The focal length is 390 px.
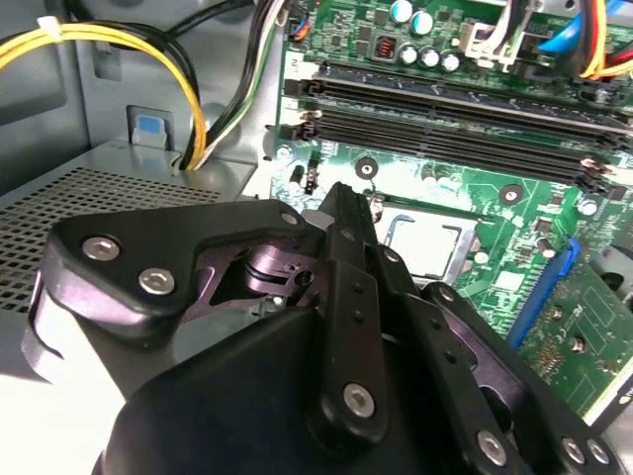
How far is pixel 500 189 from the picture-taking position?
19.8 cm

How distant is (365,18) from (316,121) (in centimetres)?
4.8

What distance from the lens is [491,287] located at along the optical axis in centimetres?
22.8

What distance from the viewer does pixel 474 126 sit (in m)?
0.183

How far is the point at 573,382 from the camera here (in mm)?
182

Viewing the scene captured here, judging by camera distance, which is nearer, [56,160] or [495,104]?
[495,104]

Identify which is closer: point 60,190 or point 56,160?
point 60,190

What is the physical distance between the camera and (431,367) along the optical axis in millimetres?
80

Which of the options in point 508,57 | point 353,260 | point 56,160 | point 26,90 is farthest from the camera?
point 56,160

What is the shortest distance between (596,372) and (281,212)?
15.7 cm

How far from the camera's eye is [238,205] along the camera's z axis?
0.357ft

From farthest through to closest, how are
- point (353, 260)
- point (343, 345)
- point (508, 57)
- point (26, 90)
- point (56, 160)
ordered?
point (56, 160)
point (26, 90)
point (508, 57)
point (353, 260)
point (343, 345)

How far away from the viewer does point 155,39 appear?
0.438 feet

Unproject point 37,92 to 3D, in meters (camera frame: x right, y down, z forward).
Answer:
(-0.128, -0.066, 0.178)

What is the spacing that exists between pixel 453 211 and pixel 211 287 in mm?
149

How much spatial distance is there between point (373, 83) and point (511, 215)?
0.350 ft

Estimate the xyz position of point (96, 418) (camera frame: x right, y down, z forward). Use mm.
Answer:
(-38, 31, 67)

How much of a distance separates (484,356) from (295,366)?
5.7cm

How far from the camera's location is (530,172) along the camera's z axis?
18.7 centimetres

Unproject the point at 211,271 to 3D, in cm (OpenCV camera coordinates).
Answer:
(-2.6, 0.9, 9.7)

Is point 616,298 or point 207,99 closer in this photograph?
point 616,298

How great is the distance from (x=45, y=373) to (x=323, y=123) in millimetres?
148

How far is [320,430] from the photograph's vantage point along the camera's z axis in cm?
6.1
